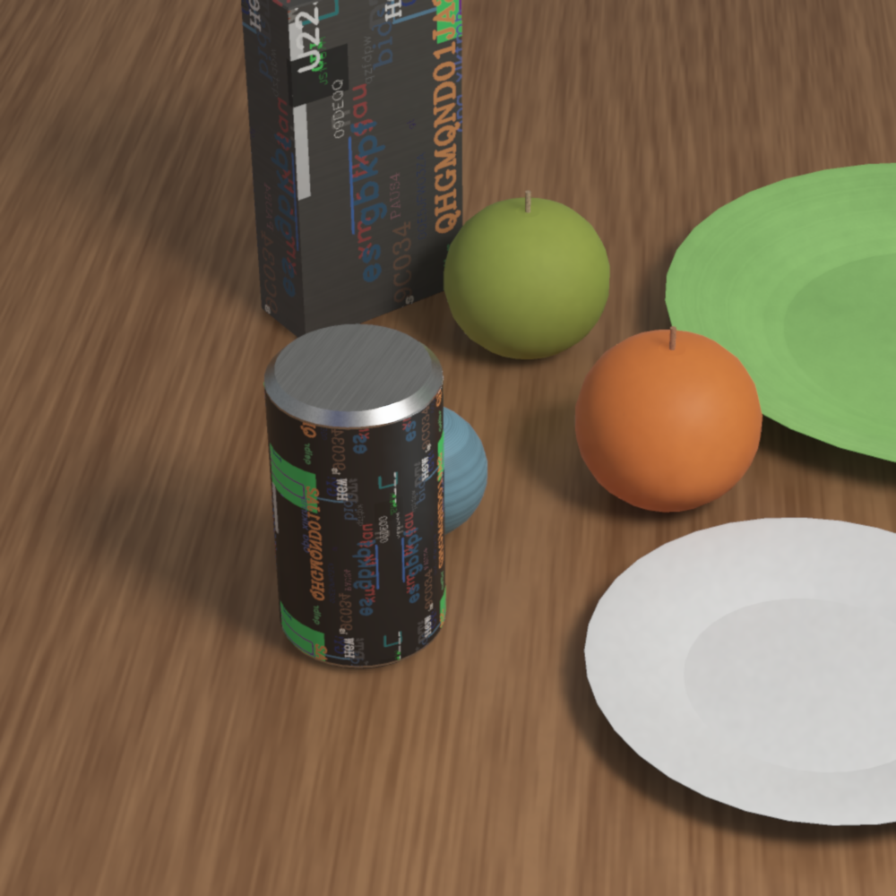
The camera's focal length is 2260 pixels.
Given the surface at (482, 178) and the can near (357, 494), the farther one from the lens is the surface at (482, 178).
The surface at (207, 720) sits 85.8 centimeters from the camera.
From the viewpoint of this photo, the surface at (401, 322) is 108.4 centimeters away.
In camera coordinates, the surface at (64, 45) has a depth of 133.2 centimeters.
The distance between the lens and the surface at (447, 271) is 103.8 centimeters.
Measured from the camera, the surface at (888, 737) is 84.1 centimeters away.
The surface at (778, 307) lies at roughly 108.2 centimeters from the camera.
